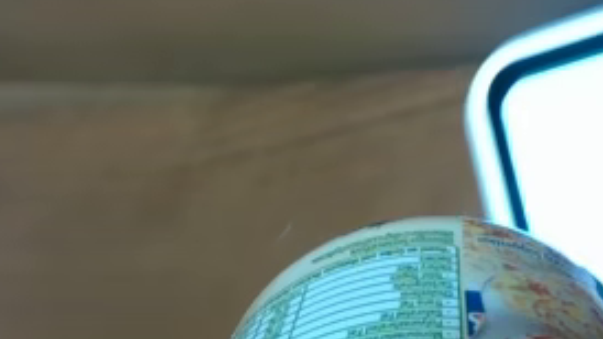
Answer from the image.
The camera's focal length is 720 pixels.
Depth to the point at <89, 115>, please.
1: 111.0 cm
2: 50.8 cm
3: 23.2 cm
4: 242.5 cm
2: 50.8 cm
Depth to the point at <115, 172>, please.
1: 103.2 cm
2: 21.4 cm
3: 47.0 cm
3: 47.0 cm
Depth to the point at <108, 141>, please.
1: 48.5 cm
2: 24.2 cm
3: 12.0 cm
1: 48.5 cm
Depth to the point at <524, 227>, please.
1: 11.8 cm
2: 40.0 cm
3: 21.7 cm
3: 21.7 cm
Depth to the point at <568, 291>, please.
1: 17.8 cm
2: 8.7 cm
2: 8.7 cm
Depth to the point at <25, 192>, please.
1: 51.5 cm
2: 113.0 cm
1: 51.5 cm
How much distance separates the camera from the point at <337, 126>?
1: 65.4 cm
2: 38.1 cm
2: 38.1 cm
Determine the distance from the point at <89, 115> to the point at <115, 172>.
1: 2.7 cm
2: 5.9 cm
2: 5.9 cm
